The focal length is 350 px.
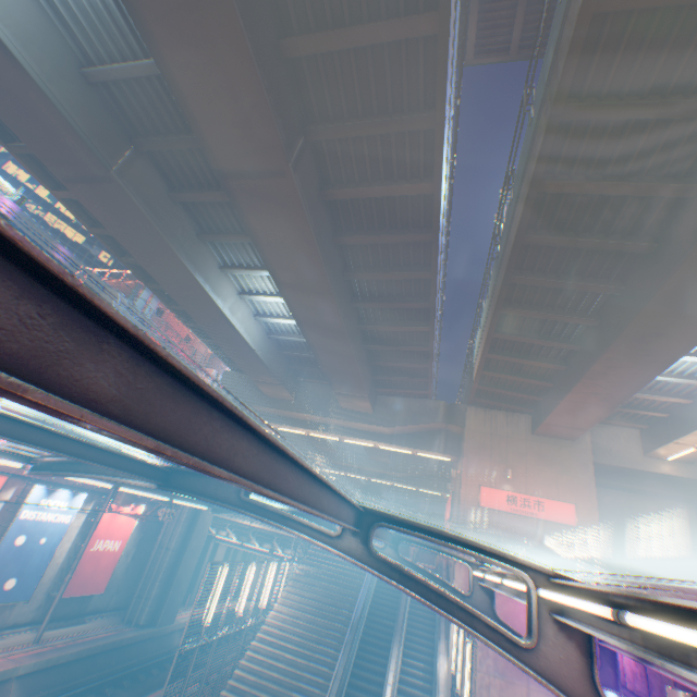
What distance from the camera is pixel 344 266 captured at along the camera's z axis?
13.2 m

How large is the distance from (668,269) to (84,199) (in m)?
16.5

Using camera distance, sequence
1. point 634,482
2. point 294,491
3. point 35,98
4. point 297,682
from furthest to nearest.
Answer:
point 634,482, point 297,682, point 35,98, point 294,491

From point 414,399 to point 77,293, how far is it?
2200cm

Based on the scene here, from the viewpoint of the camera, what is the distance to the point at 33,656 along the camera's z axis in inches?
534

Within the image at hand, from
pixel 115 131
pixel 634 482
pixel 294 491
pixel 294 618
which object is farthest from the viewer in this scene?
pixel 634 482

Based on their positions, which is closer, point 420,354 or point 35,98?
point 35,98

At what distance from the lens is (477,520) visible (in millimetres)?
17844

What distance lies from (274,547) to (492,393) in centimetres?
1875

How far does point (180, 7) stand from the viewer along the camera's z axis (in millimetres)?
6027

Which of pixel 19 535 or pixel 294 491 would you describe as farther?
pixel 19 535

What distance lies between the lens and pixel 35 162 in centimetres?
1248

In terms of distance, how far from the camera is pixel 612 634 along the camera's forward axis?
3.26 m

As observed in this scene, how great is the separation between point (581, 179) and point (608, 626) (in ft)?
30.5

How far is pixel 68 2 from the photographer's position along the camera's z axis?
25.5ft

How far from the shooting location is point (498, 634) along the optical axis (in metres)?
4.51

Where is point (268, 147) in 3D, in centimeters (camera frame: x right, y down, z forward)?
(-182, -458, 795)

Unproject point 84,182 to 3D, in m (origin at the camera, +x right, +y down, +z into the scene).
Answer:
(-7.76, -4.88, 10.24)

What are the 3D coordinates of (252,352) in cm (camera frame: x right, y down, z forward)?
(-506, 20, 1831)

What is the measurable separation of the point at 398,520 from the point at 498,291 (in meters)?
9.78

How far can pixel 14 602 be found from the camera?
1494 centimetres

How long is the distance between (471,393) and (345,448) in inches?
734

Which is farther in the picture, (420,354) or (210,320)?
(420,354)
